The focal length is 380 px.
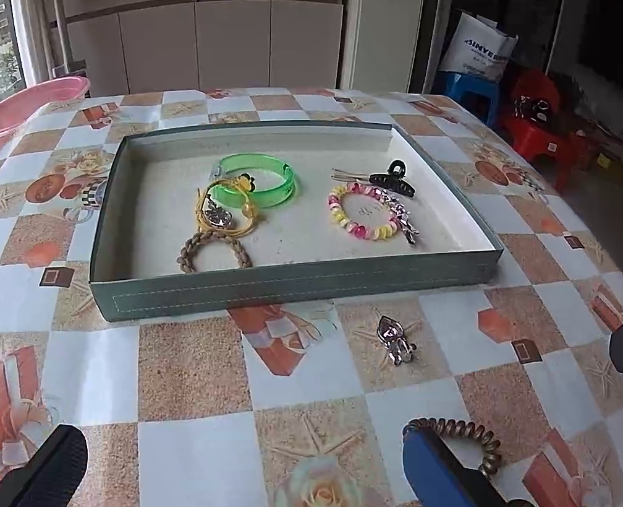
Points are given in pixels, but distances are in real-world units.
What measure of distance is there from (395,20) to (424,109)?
3.318 feet

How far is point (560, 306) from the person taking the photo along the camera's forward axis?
29.1 cm

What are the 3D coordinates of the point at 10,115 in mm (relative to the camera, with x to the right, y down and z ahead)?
(-936, -511, 905)

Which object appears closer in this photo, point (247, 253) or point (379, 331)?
point (379, 331)

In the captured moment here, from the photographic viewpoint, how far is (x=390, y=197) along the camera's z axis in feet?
1.07

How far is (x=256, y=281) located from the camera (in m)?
0.23

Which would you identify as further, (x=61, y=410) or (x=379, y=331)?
(x=379, y=331)

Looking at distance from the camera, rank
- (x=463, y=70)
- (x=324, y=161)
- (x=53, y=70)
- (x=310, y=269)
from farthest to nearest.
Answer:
(x=463, y=70)
(x=53, y=70)
(x=324, y=161)
(x=310, y=269)

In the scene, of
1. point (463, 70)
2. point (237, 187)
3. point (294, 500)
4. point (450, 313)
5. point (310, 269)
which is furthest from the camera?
point (463, 70)

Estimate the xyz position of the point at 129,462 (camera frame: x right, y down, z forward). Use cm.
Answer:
(-9.0, 10.4, 15.5)

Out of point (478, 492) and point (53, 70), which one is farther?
point (53, 70)

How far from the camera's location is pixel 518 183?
439 mm

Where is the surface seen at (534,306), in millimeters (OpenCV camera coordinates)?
(193, 35, 285)

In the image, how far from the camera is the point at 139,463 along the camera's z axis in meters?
0.16

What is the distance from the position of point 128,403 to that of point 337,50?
1.62 m

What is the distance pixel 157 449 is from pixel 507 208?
1.342 ft

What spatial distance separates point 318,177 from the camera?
1.196ft

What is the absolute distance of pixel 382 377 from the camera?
0.712 feet

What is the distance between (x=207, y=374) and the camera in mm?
203

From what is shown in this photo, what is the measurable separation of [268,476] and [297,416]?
0.121 feet

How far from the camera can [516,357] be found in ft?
0.80

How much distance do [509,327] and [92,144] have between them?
0.46 m

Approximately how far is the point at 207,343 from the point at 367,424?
106 mm
